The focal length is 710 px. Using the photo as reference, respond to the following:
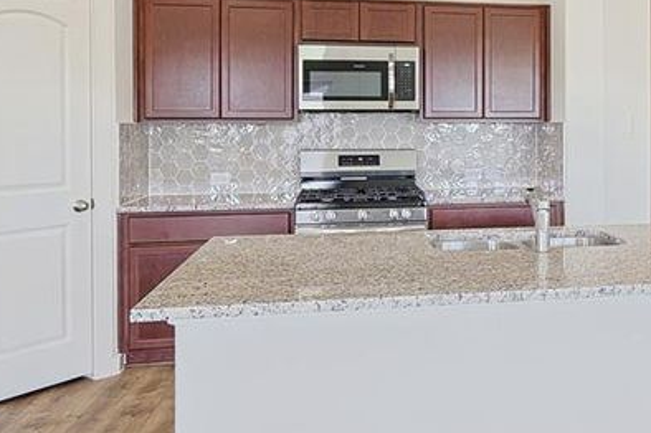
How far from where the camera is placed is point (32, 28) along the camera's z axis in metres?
3.78

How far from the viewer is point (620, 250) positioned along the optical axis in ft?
7.79

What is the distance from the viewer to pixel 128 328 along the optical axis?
4.31m

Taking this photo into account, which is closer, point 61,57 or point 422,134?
point 61,57

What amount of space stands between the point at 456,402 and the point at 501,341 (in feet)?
0.74

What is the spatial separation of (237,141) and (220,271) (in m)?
2.52

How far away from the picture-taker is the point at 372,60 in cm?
431

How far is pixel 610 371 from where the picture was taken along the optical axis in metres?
2.20

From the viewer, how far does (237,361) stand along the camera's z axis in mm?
2198

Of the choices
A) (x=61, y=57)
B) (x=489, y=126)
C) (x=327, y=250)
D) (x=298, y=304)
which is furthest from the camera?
(x=489, y=126)

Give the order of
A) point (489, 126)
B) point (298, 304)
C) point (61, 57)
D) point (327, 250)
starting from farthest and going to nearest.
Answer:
point (489, 126)
point (61, 57)
point (327, 250)
point (298, 304)

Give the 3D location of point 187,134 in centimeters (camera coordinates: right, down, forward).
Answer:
(-82, -53, 470)

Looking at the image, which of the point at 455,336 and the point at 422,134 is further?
the point at 422,134

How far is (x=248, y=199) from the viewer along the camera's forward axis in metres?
4.50

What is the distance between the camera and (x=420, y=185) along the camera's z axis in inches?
185

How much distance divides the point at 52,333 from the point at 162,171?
3.79 feet

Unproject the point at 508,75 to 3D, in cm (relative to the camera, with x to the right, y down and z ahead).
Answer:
(116, -89, 432)

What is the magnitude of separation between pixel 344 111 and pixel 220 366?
2.45m

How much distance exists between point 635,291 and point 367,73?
2.73 m

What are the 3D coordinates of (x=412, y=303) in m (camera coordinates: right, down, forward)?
(0.24, 0.23, 1.92)

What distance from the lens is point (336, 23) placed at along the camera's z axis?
433 centimetres

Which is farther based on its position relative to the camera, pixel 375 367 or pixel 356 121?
pixel 356 121

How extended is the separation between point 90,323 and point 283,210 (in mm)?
1117
